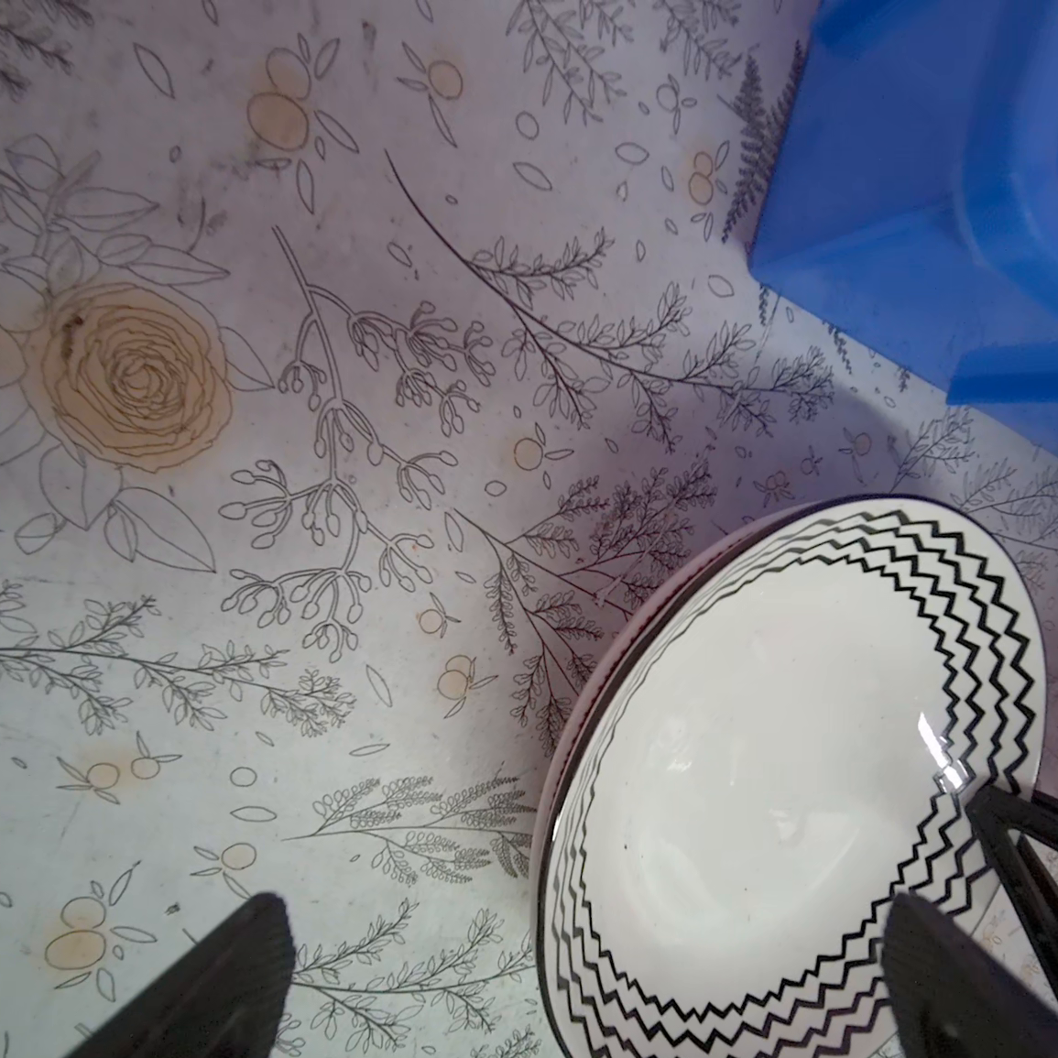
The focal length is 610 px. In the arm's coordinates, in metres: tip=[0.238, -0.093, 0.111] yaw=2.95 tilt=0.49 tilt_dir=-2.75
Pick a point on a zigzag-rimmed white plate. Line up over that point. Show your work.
Zigzag-rimmed white plate: pixel (796, 726)
Going straight down, the gripper lands at: (443, 686)
Offset right in the picture ≈ 0.129 m
Offset up in the picture ≈ -0.030 m
Picture right, in the arm's axes = (cos(yaw), sin(yaw)) = (cos(2.95), sin(2.95)) = (-0.982, 0.190)
Picture up, in the arm's axes = (-sin(yaw), cos(yaw)) = (-0.190, -0.982)
Move = offset right · picture right + offset up · picture up = 0.129 · (-0.982, 0.190) + (-0.030) · (-0.190, -0.982) = (-0.121, 0.054) m
Target = tip + move = (0.238, -0.093) + (-0.121, 0.054) = (0.117, -0.039) m
Distance to move = √((-0.121)² + 0.054²) = 0.133 m
Lined up before the move (within 0.02 m)? 0.133 ≥ 0.02, so no
